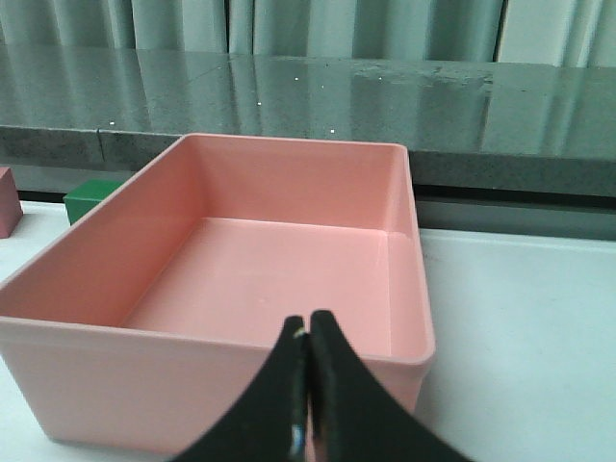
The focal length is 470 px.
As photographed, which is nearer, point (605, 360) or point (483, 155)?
point (605, 360)

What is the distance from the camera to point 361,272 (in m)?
0.461

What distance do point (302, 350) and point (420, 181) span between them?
449mm

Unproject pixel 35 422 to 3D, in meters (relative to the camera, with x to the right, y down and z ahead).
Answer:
(-0.173, 0.129, 0.305)

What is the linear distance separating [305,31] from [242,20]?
0.148m

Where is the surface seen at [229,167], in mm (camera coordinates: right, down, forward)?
(-84, -58, 527)

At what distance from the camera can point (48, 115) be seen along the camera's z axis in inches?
23.34

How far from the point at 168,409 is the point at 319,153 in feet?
1.031

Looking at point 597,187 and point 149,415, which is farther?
point 597,187

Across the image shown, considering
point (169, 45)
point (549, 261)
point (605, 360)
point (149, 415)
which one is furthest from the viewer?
point (169, 45)

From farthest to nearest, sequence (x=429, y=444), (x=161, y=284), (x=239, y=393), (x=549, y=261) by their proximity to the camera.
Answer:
(x=549, y=261), (x=161, y=284), (x=239, y=393), (x=429, y=444)

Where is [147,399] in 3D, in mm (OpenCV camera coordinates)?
(-86, 98, 261)

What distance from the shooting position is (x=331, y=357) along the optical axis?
0.090 m

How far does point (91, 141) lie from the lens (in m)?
0.550

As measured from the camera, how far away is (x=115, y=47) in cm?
114.5

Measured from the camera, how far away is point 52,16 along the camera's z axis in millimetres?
1168

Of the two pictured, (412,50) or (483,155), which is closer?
(483,155)

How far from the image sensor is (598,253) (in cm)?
50.8

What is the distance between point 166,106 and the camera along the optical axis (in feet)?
2.125

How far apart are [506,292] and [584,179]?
0.514 feet

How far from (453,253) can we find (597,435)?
22.5 centimetres

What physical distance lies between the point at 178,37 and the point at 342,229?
826 mm

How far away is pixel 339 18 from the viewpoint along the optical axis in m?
1.052
